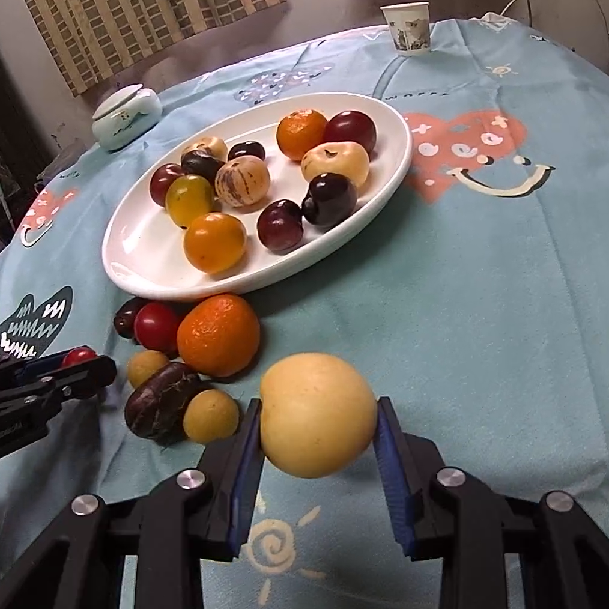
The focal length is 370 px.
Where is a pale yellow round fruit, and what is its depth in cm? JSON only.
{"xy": [319, 406], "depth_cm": 9.8}
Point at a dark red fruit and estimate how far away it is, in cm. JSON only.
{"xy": [352, 125], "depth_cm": 24.4}
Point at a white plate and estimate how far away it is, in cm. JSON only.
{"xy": [142, 252], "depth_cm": 27.4}
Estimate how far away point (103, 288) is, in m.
0.279
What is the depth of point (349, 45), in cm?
51.9
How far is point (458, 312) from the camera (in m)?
0.176
